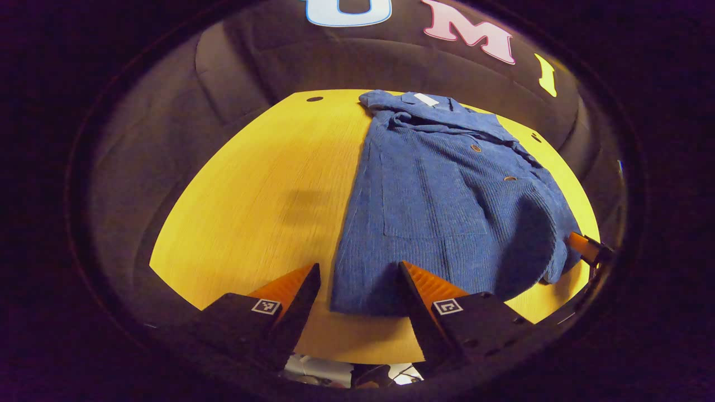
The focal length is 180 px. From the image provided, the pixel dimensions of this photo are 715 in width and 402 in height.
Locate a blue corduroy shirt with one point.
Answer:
(447, 201)

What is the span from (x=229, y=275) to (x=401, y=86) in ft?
2.210

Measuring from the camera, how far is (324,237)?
0.542 ft

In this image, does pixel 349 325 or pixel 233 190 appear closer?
pixel 349 325

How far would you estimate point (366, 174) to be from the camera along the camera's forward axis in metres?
0.206

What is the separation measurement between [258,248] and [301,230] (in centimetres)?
5.2

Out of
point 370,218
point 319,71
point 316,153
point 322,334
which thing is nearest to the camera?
point 322,334

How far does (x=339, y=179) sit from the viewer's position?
209 mm

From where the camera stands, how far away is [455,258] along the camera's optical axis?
0.455 ft

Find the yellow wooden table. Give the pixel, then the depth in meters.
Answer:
(257, 195), 0.200 meters

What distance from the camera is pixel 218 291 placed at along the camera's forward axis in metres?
0.126

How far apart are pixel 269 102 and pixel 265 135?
1.322 feet

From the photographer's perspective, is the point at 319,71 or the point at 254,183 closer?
the point at 254,183

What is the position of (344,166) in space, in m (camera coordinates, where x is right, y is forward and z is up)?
(-0.015, 0.223, 0.056)

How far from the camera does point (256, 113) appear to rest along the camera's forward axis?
0.515m

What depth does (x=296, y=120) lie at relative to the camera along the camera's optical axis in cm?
31.9

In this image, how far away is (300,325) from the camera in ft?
0.284

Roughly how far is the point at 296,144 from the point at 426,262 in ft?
0.853

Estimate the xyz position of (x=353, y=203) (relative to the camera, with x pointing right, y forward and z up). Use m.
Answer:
(-0.002, 0.183, 0.002)
